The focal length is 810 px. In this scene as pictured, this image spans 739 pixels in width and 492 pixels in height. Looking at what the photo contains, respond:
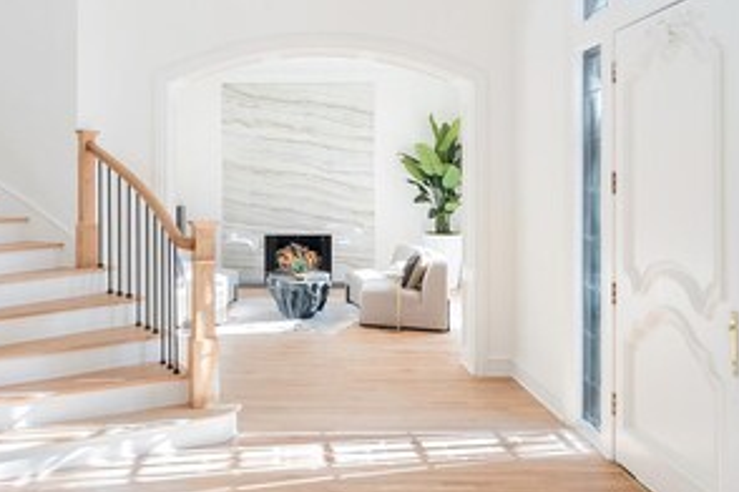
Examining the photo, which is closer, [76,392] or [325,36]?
[76,392]

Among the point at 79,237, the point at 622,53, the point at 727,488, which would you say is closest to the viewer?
the point at 727,488

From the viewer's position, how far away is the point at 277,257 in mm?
10326

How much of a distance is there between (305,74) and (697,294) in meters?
8.14

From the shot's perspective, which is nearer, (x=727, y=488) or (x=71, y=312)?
(x=727, y=488)

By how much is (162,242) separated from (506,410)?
2.51m

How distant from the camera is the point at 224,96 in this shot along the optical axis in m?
11.1

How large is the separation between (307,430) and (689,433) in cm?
210

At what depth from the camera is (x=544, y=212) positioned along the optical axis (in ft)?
18.7

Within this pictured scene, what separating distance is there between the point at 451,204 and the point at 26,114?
6002mm

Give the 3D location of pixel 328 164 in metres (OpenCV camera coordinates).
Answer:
(-0.61, -1.16, 11.27)

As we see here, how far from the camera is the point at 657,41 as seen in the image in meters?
3.96

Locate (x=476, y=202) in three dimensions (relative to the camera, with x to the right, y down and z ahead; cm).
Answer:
(79, -36, 637)

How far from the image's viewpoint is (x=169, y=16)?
19.7ft

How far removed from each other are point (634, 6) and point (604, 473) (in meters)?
2.40

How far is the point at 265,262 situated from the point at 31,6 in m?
5.78

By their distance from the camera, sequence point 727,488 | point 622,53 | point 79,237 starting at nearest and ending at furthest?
1. point 727,488
2. point 622,53
3. point 79,237

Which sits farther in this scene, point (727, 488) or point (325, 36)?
point (325, 36)

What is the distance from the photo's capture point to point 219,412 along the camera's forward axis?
468 centimetres

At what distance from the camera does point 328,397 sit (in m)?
5.67

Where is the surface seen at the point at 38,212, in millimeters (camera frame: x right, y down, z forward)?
(-2575, -262, 6035)

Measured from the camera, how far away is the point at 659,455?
415cm

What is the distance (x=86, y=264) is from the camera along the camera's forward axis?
5.72 meters
